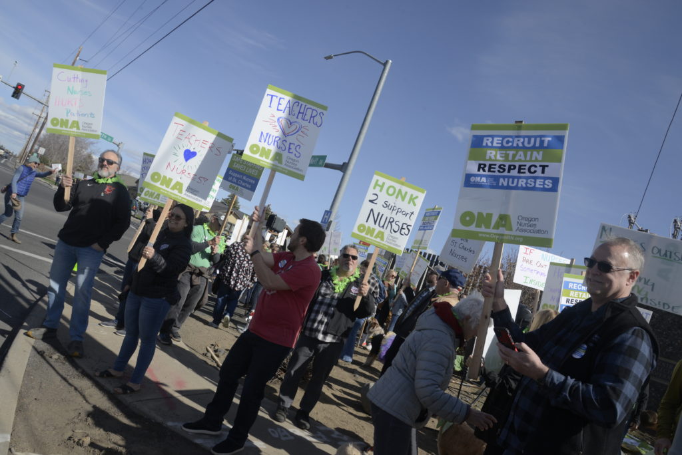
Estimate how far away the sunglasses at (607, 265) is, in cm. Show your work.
Endpoints: (584, 257), (632, 271)
True size ~ 18.6 cm
Size in pixels = sqrt((632 - 584)**2 + (271 - 257)**2) = 50 px
Focal length ~ 450 px
Distance from the camera = focal length * true size / size in pixels = 450 * 18.6 / 50 = 167.4 cm
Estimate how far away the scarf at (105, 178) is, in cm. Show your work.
Endpoints: (93, 178), (119, 179)
True size ~ 25.5 cm
Size in pixels = sqrt((119 - 93)**2 + (179 - 178)**2) = 26 px
Distance from the camera = focal length * true size / size in pixels = 450 * 25.5 / 26 = 441.3 cm
